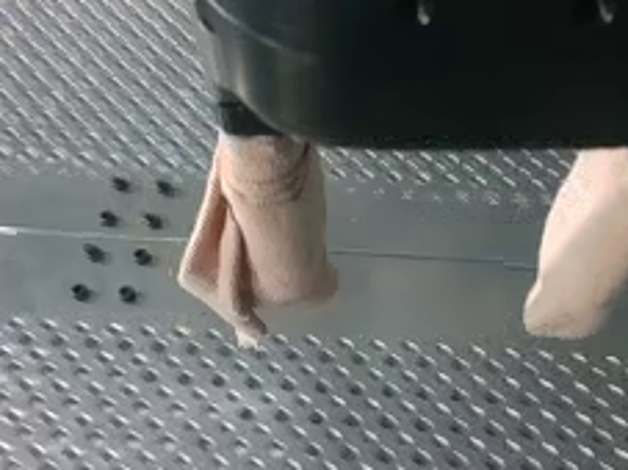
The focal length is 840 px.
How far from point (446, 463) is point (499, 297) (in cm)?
11.5

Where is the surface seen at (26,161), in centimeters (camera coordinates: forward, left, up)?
(61.5, 20.1, 5.2)

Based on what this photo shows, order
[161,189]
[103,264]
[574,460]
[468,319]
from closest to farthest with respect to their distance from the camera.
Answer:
[574,460], [468,319], [103,264], [161,189]

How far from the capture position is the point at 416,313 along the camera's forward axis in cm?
51.6

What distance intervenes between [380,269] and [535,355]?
0.112m

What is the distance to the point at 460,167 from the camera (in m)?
0.589

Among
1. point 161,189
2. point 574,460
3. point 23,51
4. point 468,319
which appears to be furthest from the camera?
point 23,51

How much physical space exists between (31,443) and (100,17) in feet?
1.233

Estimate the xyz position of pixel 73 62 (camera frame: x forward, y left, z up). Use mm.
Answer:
(680, 187, 136)

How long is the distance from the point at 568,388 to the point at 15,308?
1.108ft

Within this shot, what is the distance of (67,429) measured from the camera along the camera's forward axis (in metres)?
0.484

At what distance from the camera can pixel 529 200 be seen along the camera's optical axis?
1.859 ft

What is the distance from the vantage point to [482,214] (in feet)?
1.844

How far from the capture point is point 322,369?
0.497 m

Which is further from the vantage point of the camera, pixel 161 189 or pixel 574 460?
pixel 161 189

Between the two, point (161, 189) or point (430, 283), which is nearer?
point (430, 283)

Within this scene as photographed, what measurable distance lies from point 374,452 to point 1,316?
0.244 m

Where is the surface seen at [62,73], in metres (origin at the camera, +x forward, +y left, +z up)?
(0.672, 0.194, 0.125)

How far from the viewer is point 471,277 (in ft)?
1.741

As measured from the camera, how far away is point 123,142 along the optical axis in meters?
0.622

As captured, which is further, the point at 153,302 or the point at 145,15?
the point at 145,15

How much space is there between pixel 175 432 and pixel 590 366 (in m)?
0.242

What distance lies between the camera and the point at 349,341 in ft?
1.665
